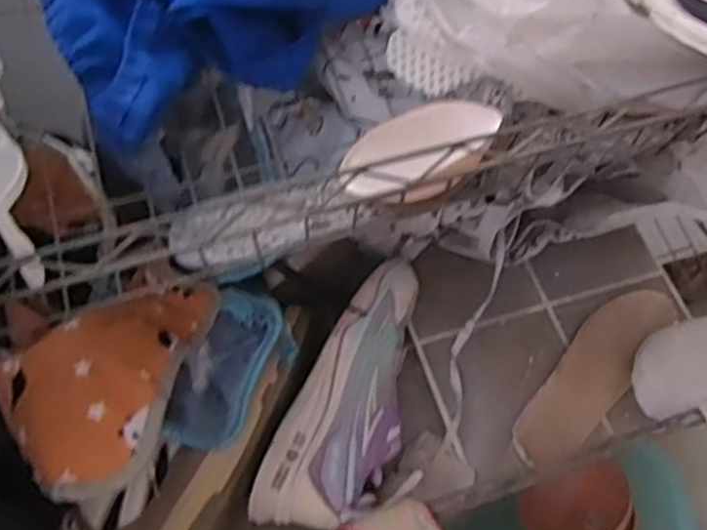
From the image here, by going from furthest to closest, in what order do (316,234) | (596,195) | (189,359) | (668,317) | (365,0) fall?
(668,317) > (596,195) > (189,359) > (365,0) > (316,234)

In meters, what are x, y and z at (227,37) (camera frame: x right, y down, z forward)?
(-0.091, -0.167, 0.529)

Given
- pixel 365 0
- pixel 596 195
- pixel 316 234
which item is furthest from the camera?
pixel 596 195

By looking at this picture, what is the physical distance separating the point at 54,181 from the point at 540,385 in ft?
1.559

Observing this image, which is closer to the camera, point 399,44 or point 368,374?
point 399,44

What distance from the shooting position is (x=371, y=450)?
2.033ft

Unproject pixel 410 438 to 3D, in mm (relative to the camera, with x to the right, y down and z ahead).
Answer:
(55, 164, 679)

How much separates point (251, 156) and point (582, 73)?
0.278 metres

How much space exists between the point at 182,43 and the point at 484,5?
0.752 feet

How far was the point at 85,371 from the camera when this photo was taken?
51.4cm

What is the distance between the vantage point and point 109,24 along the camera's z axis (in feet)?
1.790

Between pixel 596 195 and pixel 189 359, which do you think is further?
pixel 596 195

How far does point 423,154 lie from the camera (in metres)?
0.416

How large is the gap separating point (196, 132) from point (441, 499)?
37.5cm

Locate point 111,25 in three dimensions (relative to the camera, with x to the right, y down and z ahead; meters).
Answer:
(-0.178, -0.179, 0.545)

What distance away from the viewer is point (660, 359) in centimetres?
66.2

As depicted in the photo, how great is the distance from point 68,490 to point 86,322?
128 mm

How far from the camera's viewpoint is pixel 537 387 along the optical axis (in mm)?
706

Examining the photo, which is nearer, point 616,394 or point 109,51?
point 109,51

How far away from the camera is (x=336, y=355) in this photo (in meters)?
0.623

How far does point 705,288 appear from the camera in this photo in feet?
3.990

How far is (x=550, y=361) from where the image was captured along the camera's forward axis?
2.362 feet

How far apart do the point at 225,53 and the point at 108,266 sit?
0.208 metres
